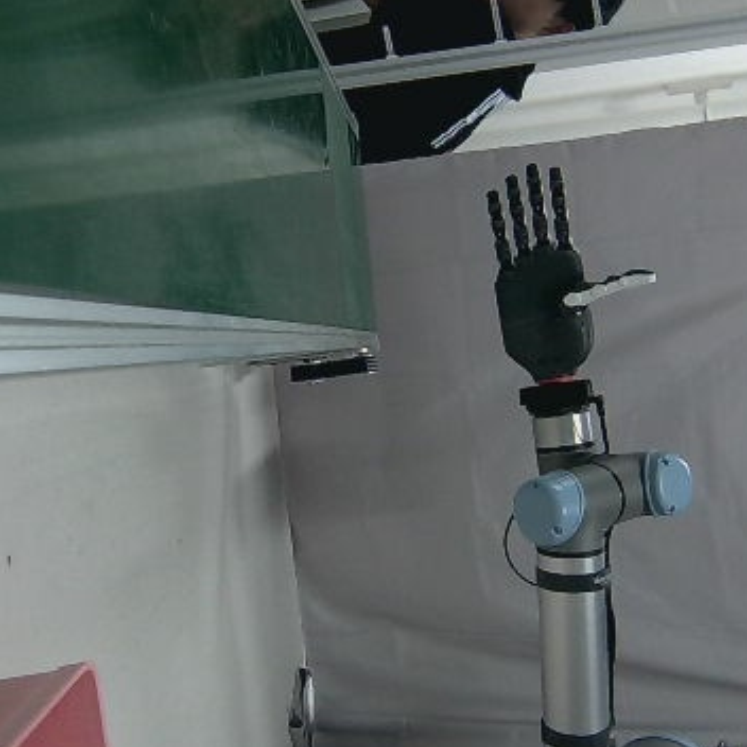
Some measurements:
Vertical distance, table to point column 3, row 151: 206 mm
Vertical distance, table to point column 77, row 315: 205 mm
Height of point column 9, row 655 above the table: 0 mm
